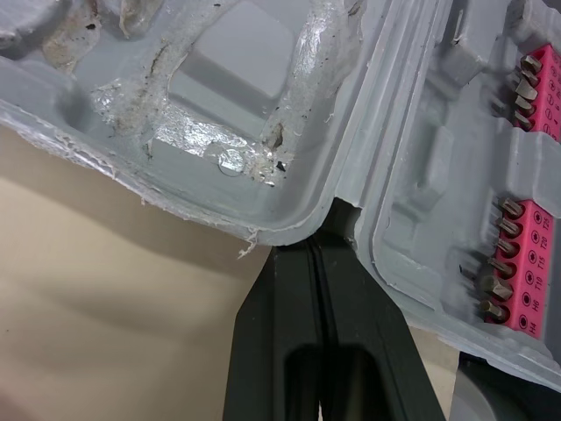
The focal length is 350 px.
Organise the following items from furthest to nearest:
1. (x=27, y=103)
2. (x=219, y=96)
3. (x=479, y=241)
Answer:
(x=479, y=241) > (x=219, y=96) > (x=27, y=103)

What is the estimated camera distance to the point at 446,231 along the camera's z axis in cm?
12.3

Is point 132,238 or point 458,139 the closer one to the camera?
point 132,238

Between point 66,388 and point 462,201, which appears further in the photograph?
point 462,201

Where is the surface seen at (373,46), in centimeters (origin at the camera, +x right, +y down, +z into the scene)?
(3.3, -5.5, 11.2)

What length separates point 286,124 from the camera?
4.14 inches

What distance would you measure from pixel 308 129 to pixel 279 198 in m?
0.024

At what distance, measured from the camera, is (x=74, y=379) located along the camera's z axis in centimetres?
8.3

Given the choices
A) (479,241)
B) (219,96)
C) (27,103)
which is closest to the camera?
(27,103)

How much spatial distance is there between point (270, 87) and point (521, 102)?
0.111 m

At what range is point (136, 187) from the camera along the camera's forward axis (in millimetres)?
74

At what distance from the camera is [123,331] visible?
0.289 ft

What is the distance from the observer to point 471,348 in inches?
3.97

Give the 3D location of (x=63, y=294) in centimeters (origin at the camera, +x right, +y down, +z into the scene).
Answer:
(-5.2, 2.0, 8.5)

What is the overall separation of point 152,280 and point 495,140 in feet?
0.461

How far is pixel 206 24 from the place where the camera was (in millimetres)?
101

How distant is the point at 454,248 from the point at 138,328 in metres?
0.108

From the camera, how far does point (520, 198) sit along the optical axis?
0.419ft

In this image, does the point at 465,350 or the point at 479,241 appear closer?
the point at 465,350

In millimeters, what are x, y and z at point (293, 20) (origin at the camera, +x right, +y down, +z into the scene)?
(6, -63, 112)

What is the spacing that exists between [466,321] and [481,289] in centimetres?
1.3

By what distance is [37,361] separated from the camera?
0.264ft

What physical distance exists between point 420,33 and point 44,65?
0.371 feet
